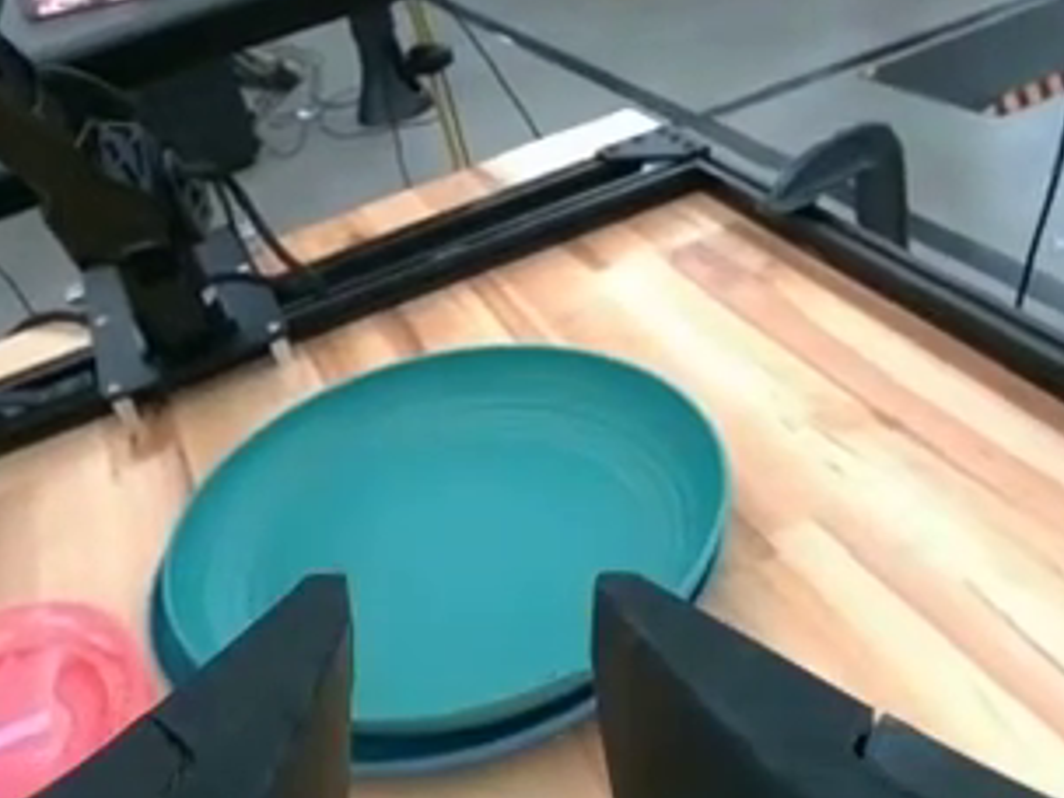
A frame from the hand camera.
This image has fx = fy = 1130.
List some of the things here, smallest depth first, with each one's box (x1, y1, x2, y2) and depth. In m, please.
blue plate: [150, 592, 595, 780]; 0.410 m
teal plate: [161, 346, 728, 738]; 0.540 m

